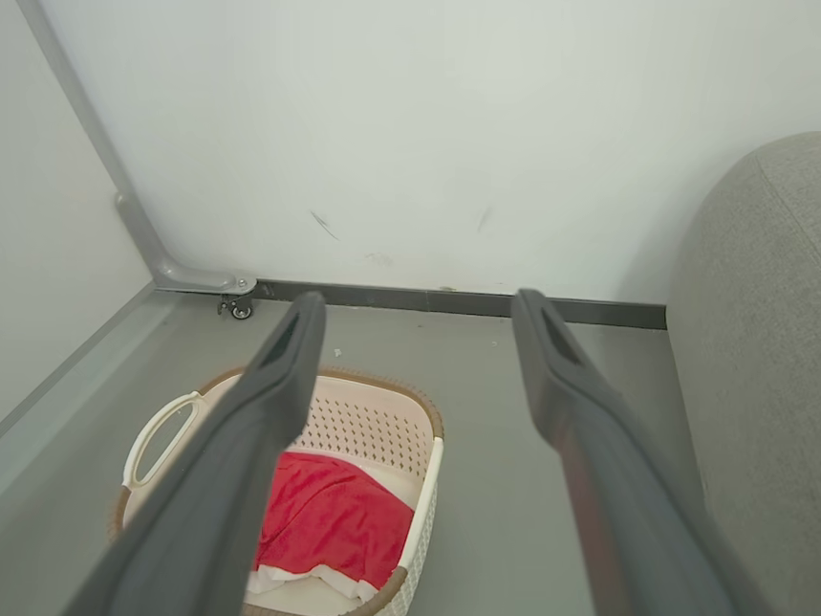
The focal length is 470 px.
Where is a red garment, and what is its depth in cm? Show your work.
Position in the image: (335, 524)
Edges: (327, 565), (350, 464)
Size in pixels = √((350 - 327)² + (565 - 464)²) = 104 px
True size ≈ 10.7 cm
Distance = focal length × true size / size in pixels = 470 × 10.7 / 104 = 48.4 cm
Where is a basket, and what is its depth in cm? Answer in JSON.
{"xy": [374, 427], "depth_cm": 53.0}
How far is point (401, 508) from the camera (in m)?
0.523
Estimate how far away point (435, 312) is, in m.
0.786
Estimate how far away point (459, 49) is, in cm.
51.7
